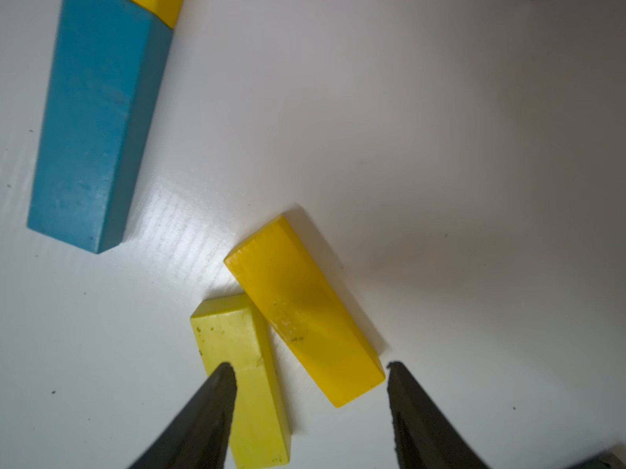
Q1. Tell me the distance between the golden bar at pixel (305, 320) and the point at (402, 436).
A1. 2.1 in

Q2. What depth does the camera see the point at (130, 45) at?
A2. 3.6 in

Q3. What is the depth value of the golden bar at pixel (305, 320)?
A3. 4.8 in

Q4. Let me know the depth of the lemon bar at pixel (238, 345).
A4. 4.8 in

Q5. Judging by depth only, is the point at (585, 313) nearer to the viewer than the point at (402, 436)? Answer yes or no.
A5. no

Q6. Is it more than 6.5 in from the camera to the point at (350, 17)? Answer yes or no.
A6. no

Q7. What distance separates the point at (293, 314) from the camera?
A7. 4.7 in

